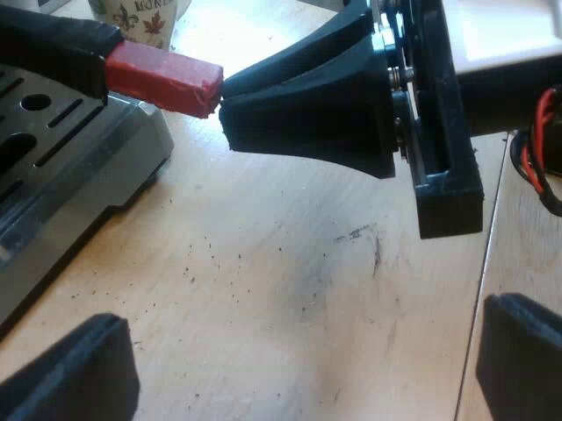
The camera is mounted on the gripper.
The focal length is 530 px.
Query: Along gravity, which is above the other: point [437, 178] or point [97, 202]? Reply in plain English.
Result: Of point [437, 178] and point [97, 202], point [437, 178] is higher.
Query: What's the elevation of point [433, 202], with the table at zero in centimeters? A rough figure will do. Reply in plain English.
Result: Point [433, 202] is 17 centimetres above the table.
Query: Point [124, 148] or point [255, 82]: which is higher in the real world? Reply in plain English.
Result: Of point [124, 148] and point [255, 82], point [255, 82] is higher.
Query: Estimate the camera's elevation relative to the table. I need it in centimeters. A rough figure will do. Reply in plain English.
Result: The camera is 29 centimetres above the table.
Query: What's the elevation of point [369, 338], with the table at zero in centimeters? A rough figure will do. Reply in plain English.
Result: Relative to the table, the height of point [369, 338] is 0 centimetres.
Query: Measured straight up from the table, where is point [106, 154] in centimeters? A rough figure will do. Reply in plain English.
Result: Measured up from the table, point [106, 154] is at 5 centimetres.
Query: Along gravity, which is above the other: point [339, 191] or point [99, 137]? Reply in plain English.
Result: Of point [339, 191] and point [99, 137], point [99, 137] is higher.
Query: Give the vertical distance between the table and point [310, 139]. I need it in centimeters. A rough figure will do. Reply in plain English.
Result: Point [310, 139] is 15 centimetres above the table.
